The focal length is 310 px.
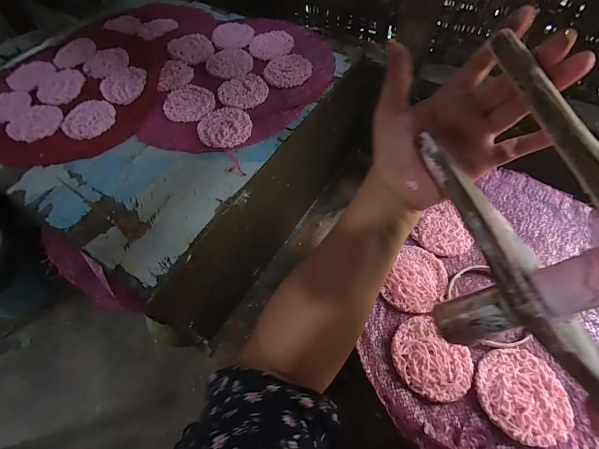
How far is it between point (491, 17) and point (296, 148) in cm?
46.3

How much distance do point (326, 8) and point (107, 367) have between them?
148.2cm

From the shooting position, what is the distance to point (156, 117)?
480 mm

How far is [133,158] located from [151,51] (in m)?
0.234

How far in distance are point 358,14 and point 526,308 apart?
73.6cm

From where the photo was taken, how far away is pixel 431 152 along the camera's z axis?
9.06 inches

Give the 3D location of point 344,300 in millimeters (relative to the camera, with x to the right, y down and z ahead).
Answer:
(35, 61, 247)

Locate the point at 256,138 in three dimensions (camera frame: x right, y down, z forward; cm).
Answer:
(-6.2, -12.5, 45.0)

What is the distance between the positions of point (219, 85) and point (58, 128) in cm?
25.2

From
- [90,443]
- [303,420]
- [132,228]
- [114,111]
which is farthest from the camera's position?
[90,443]

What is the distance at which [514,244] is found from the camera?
21.9cm

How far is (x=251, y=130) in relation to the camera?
0.457 metres

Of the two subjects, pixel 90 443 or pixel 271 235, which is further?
pixel 90 443

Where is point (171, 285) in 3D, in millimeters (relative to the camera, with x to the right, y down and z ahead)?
(-149, 71, 363)

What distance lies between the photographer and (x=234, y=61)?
0.535 m

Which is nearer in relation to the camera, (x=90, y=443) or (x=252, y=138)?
(x=252, y=138)

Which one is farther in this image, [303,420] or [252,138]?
[252,138]

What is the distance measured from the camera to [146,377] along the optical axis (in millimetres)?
1252

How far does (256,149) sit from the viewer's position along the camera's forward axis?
437mm

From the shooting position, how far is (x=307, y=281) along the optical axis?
0.247 m

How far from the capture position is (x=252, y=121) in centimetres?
46.5

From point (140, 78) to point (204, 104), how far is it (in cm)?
12.6

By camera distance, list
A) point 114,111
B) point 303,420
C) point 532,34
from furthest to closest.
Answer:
1. point 532,34
2. point 114,111
3. point 303,420
